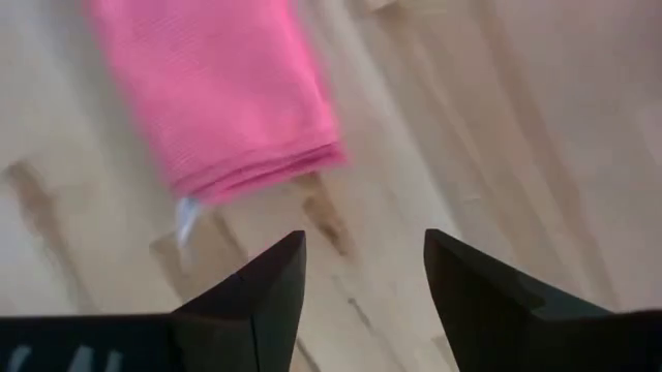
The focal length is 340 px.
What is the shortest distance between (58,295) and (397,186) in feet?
0.560

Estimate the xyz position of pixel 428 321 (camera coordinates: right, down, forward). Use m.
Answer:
(0.042, 0.063, 0.155)

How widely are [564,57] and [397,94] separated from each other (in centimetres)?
7.1

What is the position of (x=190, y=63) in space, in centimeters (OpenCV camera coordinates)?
(-6.2, -5.2, 14.0)

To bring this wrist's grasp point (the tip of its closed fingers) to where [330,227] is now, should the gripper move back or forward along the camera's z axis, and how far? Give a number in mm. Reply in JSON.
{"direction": "forward", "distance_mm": 42}

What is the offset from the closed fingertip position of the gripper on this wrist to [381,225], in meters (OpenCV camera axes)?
(0.009, -0.001, 0.041)

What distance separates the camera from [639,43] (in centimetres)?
13.7

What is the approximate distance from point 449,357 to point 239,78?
0.158 m

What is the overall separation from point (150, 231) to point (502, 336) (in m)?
0.150

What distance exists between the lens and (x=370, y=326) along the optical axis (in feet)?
0.513

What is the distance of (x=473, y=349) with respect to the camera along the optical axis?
0.248 feet

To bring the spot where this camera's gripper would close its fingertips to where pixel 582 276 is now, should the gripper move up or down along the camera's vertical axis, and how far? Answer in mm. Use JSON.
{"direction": "down", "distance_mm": 22}

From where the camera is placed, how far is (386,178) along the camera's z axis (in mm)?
148

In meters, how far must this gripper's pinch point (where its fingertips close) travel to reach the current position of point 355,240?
0.043

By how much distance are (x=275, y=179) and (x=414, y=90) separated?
0.071 meters

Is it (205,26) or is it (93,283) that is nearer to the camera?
(205,26)

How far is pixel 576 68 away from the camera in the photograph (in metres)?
0.139

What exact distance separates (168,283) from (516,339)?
5.91 inches

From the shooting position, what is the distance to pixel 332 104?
0.145 meters

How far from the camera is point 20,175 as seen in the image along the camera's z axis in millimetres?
154

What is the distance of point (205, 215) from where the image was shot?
0.153 metres

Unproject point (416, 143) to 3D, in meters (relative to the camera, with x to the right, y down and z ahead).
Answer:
(0.034, -0.019, 0.145)

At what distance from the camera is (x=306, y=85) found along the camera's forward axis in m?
0.140
